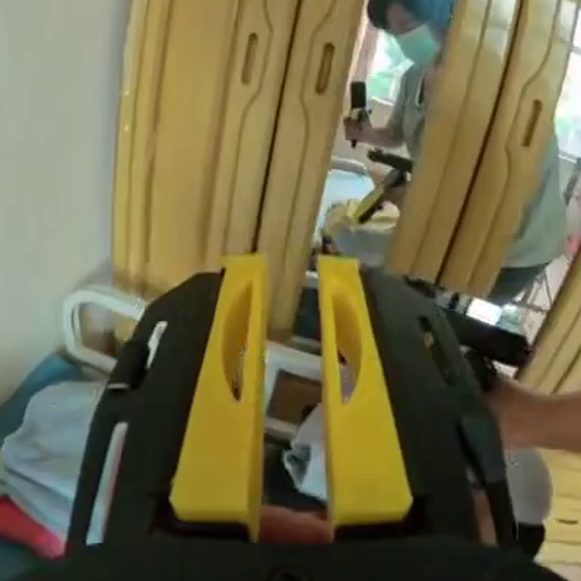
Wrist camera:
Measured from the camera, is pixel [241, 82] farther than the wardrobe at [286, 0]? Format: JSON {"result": true}
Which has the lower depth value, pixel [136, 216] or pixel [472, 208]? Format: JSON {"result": "pixel [472, 208]"}
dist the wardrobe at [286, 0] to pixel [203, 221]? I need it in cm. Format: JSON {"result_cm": 61.2}
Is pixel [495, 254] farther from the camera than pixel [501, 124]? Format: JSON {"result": true}
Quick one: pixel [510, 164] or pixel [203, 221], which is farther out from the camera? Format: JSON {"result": "pixel [203, 221]"}
